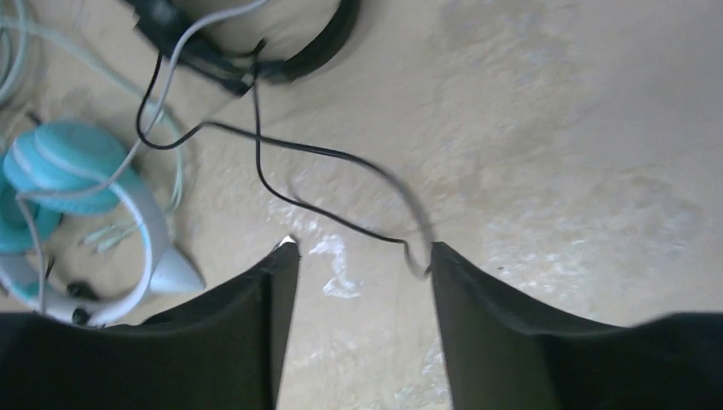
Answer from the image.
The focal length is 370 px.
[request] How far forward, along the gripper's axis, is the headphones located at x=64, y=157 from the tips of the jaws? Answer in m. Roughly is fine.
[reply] 0.14m
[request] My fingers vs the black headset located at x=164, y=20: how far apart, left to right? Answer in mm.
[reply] 148mm left
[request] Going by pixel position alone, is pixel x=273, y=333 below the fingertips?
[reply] yes
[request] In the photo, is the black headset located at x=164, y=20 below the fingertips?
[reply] no
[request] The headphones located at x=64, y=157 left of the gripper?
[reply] yes
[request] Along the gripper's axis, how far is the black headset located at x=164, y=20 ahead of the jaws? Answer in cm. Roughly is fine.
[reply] 19cm
